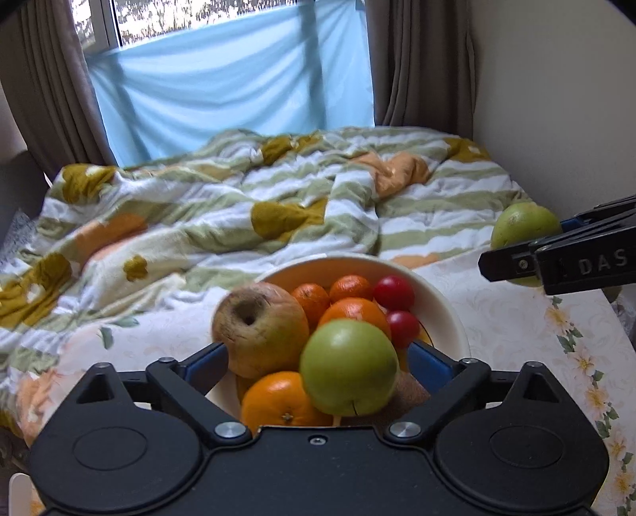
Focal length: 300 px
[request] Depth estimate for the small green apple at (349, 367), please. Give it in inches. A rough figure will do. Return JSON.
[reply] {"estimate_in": 5}
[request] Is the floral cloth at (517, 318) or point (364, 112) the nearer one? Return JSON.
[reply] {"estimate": "floral cloth at (517, 318)"}
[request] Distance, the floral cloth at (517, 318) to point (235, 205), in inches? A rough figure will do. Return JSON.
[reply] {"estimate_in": 24}
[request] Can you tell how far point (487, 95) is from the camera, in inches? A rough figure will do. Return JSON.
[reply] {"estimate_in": 34}
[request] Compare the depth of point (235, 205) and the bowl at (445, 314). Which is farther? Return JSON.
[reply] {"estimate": "point (235, 205)"}
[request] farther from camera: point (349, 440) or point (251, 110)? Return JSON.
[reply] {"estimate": "point (251, 110)"}
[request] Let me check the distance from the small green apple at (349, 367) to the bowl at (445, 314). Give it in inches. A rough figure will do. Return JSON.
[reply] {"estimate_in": 5}
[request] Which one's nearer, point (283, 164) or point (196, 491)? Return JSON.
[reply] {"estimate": "point (196, 491)"}
